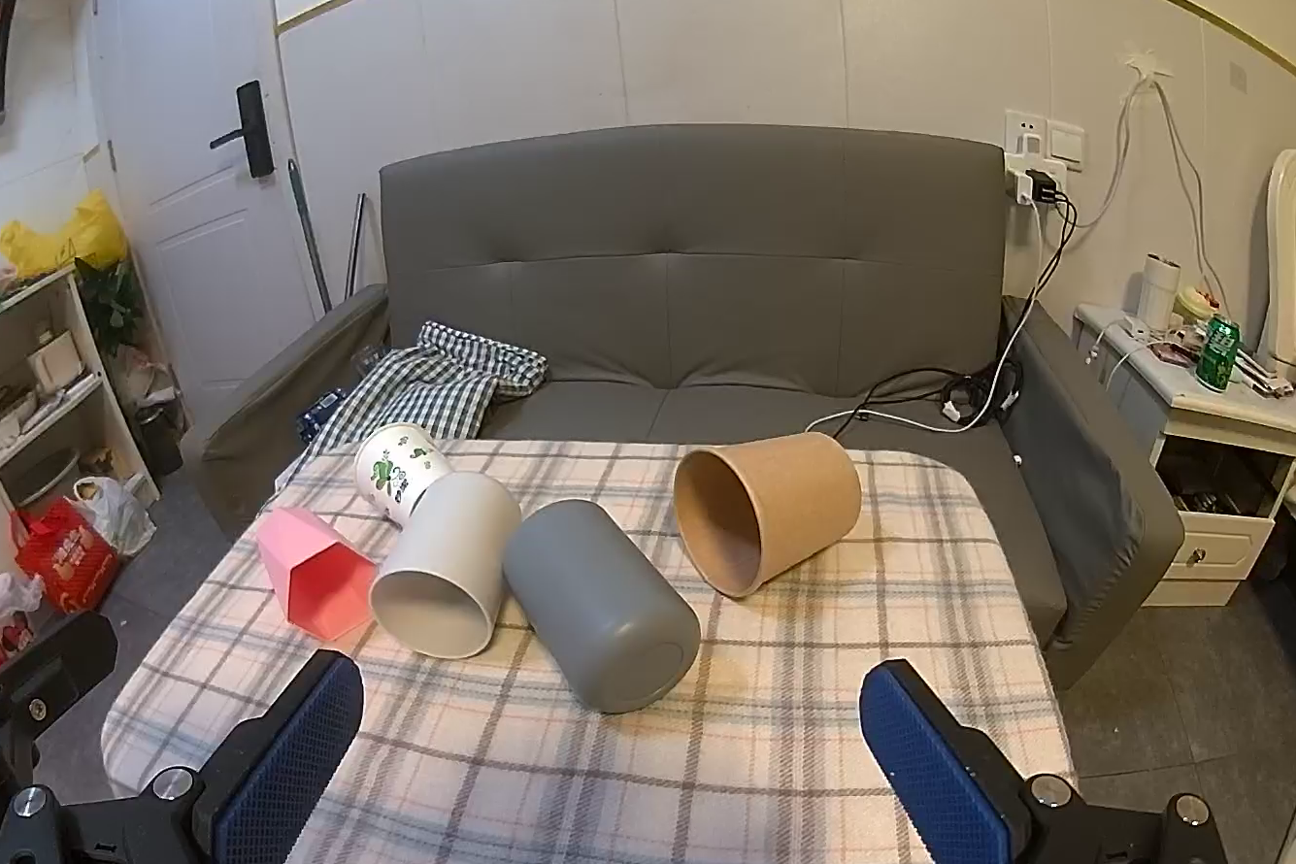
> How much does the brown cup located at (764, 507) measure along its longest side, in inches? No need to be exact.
5 in.
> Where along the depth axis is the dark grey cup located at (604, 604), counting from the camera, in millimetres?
271 mm.
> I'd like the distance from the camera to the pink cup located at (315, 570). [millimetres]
339 mm.
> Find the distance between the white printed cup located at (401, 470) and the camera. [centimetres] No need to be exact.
39 cm.
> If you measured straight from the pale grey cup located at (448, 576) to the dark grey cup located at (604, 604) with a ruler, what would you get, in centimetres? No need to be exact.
8 cm.
